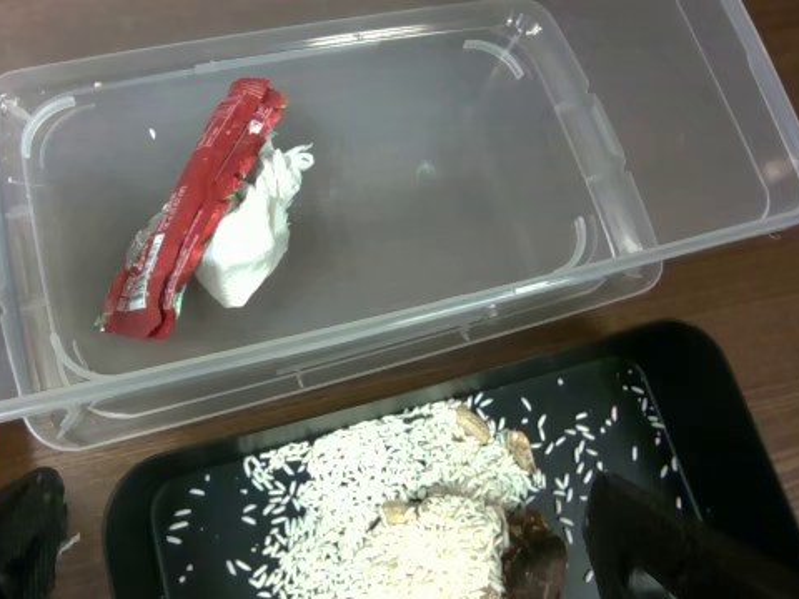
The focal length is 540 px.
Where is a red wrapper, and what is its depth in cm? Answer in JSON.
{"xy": [142, 305], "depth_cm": 20.7}
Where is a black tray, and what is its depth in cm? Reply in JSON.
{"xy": [660, 365], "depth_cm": 26.0}
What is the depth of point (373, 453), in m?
0.24
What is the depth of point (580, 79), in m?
0.30
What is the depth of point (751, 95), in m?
0.20
